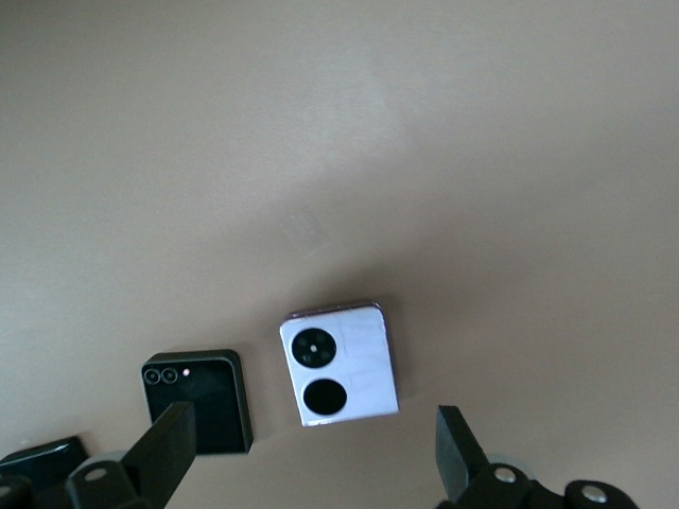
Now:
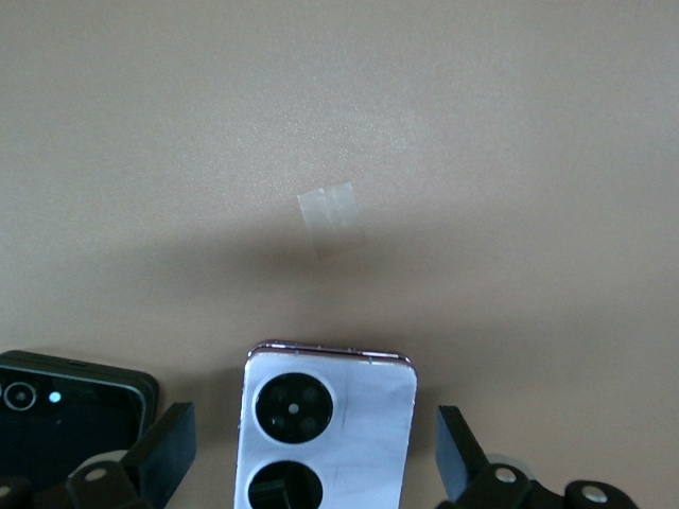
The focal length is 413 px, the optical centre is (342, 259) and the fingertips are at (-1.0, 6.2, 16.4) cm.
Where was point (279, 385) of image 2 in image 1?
[301, 337]
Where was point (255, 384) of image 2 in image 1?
[287, 340]
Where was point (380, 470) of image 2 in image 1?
[376, 372]
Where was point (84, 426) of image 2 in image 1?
[206, 384]
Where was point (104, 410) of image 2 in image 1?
[213, 373]
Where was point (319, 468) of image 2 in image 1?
[339, 378]
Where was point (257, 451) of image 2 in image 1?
[301, 377]
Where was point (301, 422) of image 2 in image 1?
[321, 355]
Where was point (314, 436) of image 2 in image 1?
[330, 361]
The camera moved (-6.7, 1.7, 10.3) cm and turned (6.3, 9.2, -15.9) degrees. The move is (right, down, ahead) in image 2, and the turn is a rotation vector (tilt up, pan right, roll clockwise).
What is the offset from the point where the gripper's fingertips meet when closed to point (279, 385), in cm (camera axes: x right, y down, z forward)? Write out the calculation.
Match in image 1: (301, 337)
Lens distortion: small
Without the rotation = (301, 337) rotated by (-6.3, -9.2, 15.9) degrees = (203, 363)
Disparity in x = 203 - 279 = -76 px
Pixels from centre = 203 - 342 = -139 px
Depth = (focal length * move right - pixels from centre * move ahead) / disparity = (413 * (-6.7) - (-139) * 10.3) / (-76) = (-2767.1 - (-1431.7)) / (-76) = -1335.4 / (-76) = 17.6 cm
Right of the camera = (x - centre x) * depth / focal length = (279 - 342) * 17.6 / 413 = -2.7 cm
Down from the camera = (y - centre y) * depth / focal length = (385 - 259) * 17.6 / 413 = 5.4 cm
From the fingertips = (right, down, depth) - fingertips = (-2.7, 5.4, 17.6) - (-1.0, 6.2, 16.4) = (-1.7, -0.8, 1.2) cm
Would closing now pinch that exact spot? maybe
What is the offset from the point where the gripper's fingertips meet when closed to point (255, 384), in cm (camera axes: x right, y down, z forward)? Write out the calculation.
Match in image 1: (287, 340)
Lens distortion: small
Without the rotation = (287, 340) rotated by (-6.3, -9.2, 15.9) degrees = (187, 363)
Disparity in x = 187 - 255 = -68 px
Pixels from centre = 187 - 342 = -155 px
Depth = (focal length * move right - pixels from centre * move ahead) / disparity = (413 * (-6.7) - (-155) * 10.3) / (-68) = (-2767.1 - (-1596.5)) / (-68) = -1170.6 / (-68) = 17.2 cm
Right of the camera = (x - centre x) * depth / focal length = (255 - 342) * 17.2 / 413 = -3.6 cm
Down from the camera = (y - centre y) * depth / focal length = (384 - 259) * 17.2 / 413 = 5.2 cm
From the fingertips = (right, down, depth) - fingertips = (-3.6, 5.2, 17.2) - (-1.0, 6.2, 16.4) = (-2.6, -1.0, 0.8) cm
Would closing now pinch that exact spot? maybe
